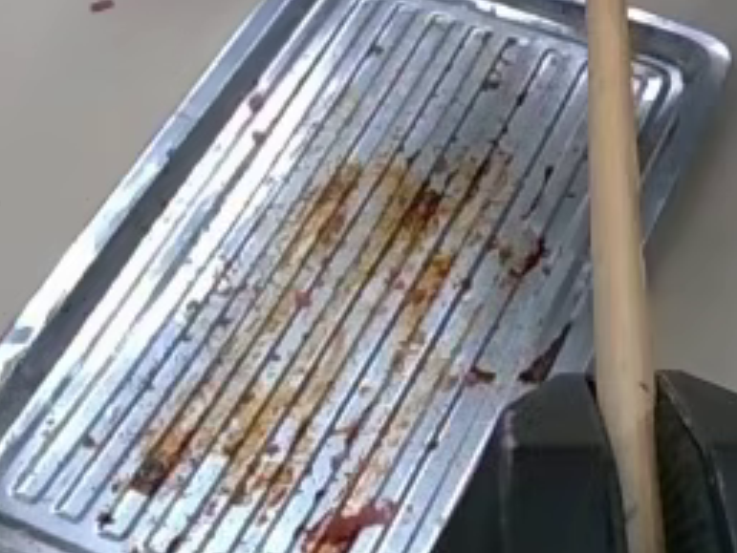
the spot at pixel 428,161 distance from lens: 31 cm
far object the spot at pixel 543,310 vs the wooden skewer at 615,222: the spot at pixel 543,310
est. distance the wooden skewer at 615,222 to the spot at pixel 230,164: 22 cm
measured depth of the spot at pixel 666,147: 29 cm
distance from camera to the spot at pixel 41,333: 29 cm
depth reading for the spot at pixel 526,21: 34 cm
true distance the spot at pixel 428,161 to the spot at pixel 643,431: 22 cm
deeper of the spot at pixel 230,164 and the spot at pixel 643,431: the spot at pixel 230,164
